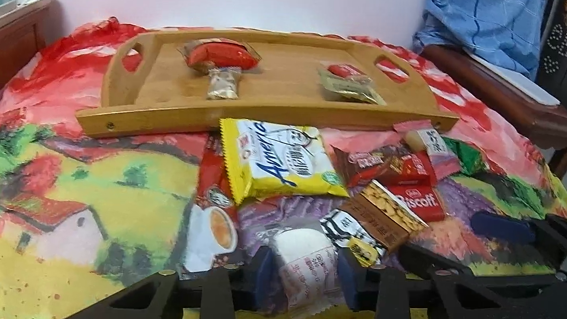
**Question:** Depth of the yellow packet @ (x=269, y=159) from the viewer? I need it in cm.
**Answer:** roughly 20.3 cm

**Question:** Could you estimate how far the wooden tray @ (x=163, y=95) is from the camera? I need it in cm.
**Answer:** roughly 25.7 cm

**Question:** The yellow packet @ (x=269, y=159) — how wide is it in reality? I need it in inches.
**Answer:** roughly 3.0 in

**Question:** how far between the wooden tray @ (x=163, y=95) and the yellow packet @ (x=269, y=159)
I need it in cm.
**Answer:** roughly 14.3 cm

